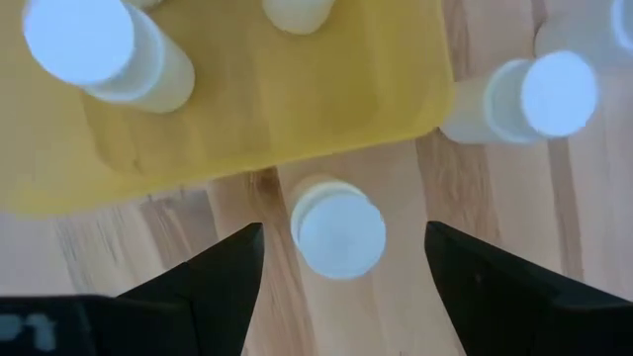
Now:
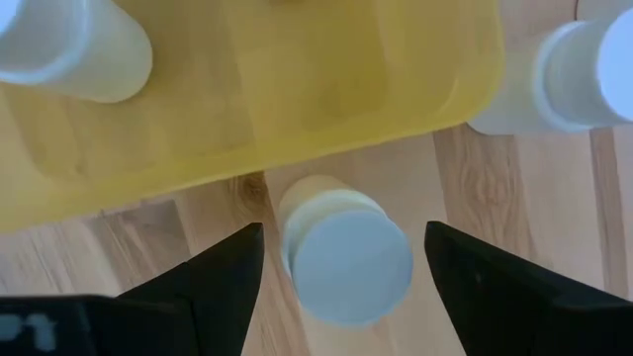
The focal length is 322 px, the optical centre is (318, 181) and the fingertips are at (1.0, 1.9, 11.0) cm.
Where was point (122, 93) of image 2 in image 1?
[171, 106]
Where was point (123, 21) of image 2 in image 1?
[176, 53]
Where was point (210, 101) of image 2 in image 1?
[237, 112]
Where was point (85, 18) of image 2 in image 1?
[161, 54]
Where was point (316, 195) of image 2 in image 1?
[317, 186]
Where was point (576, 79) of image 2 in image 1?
[509, 105]
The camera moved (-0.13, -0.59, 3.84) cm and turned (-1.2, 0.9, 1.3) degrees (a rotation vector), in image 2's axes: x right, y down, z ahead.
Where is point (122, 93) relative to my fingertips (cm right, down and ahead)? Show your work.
Same point in image 1: (171, 106)
Lens distortion: small
Without the rotation = (171, 106) rotated by (1.2, -0.9, -1.3) degrees = (162, 102)
Shift in x = 162 - 122 = 40 px
Pixels from centre = 162 - 318 = -156 px
Depth = (focal length * move right - pixels from centre * move ahead) / shift = (322 * (-0.13) - (-156) * 3.84) / 40 = (-41.86 - (-599.04)) / 40 = 557.18 / 40 = 13.9 cm
Right of the camera = (x - centre x) * depth / focal length = (122 - 318) * 13.9 / 322 = -8.5 cm
Down from the camera = (y - centre y) * depth / focal length = (93 - 181) * 13.9 / 322 = -3.8 cm
Offset = (right, down, depth) - fingertips = (-8.5, -3.8, 13.9) - (1.0, 1.9, 11.0) = (-9.5, -5.7, 2.9) cm
Between the fingers? no
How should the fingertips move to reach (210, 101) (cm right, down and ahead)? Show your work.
Same point in image 1: (237, 112)
Lens distortion: small
Without the rotation = (237, 112) rotated by (1.2, -0.9, -1.3) degrees = (230, 107)
Shift in x = 230 - 210 = 20 px
Pixels from centre = 230 - 318 = -88 px
Depth = (focal length * move right - pixels from centre * move ahead) / shift = (322 * (-0.13) - (-88) * 3.84) / 20 = (-41.86 - (-337.92)) / 20 = 296.06 / 20 = 14.8 cm
Right of the camera = (x - centre x) * depth / focal length = (210 - 318) * 14.8 / 322 = -5.0 cm
Down from the camera = (y - centre y) * depth / focal length = (101 - 181) * 14.8 / 322 = -3.7 cm
Offset = (right, down, depth) - fingertips = (-5.0, -3.7, 14.8) - (1.0, 1.9, 11.0) = (-6.0, -5.6, 3.8) cm
Between the fingers? no
